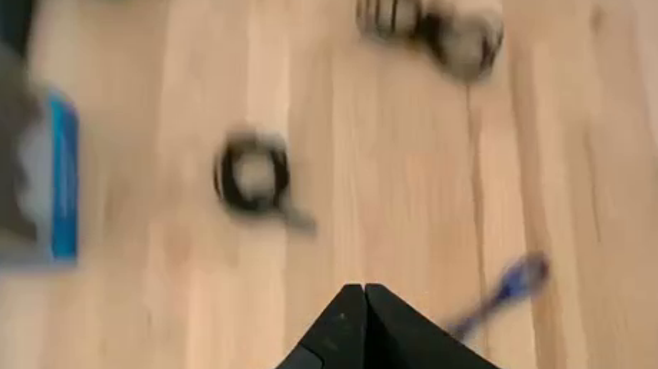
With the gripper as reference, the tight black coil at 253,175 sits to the left.
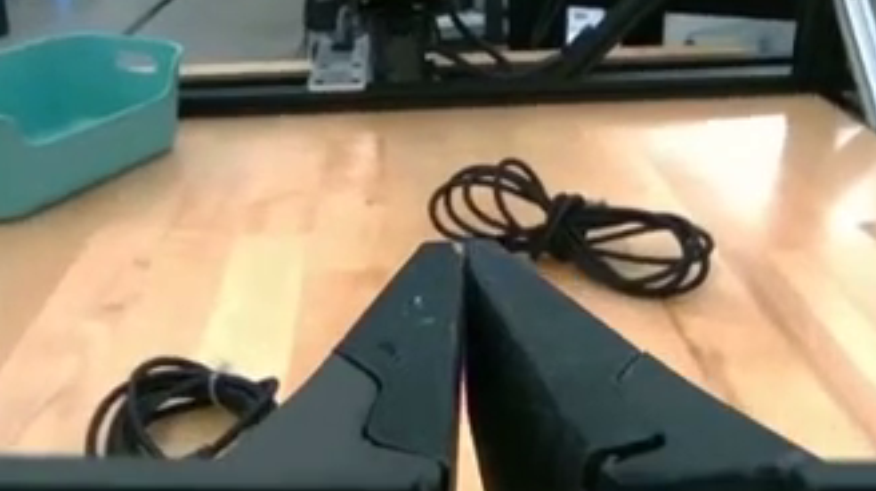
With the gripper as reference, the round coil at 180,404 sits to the left.
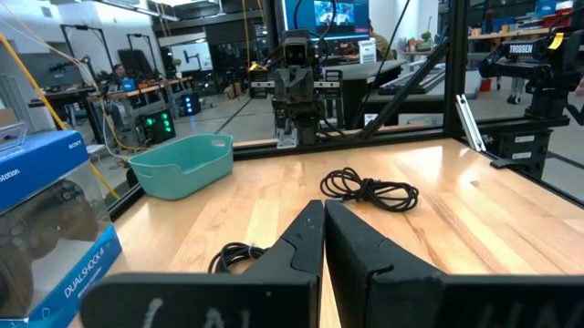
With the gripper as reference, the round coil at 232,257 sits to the left.
